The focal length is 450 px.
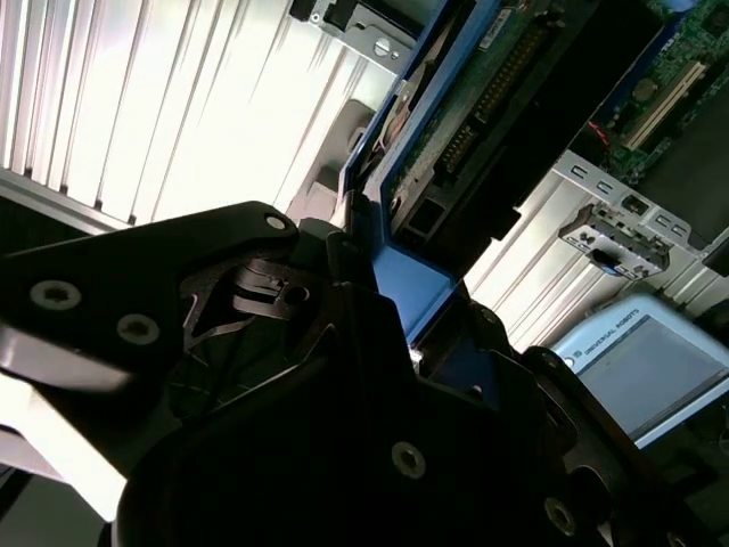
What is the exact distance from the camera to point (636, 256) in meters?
0.371

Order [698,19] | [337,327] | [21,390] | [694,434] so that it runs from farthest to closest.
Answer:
1. [694,434]
2. [698,19]
3. [337,327]
4. [21,390]

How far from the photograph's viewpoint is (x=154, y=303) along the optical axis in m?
0.073

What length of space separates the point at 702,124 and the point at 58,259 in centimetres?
51.1

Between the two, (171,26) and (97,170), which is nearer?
(171,26)

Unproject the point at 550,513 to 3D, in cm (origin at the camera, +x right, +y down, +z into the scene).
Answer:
(2.9, 3.8, 6.9)

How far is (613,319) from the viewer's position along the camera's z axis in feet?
1.714

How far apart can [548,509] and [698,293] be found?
23.68 inches

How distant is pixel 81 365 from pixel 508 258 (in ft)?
1.683

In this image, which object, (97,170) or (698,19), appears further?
(97,170)

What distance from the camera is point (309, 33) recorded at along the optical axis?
0.416 meters

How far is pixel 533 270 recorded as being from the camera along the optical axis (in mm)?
537

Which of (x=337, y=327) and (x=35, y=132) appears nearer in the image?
(x=337, y=327)

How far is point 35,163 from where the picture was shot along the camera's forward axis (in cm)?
48.9

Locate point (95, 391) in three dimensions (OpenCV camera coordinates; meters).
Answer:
(-0.038, 0.017, 0.064)

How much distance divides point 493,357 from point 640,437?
2.216ft

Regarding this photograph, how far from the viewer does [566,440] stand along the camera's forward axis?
0.348 feet

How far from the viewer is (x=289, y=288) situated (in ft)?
0.361

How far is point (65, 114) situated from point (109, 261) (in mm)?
493

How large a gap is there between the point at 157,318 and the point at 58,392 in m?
0.017

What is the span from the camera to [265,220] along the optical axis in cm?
10.9

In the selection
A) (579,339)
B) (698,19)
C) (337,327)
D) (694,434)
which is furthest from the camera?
(694,434)

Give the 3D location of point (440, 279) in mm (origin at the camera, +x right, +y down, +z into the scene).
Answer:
(22, 2, 126)
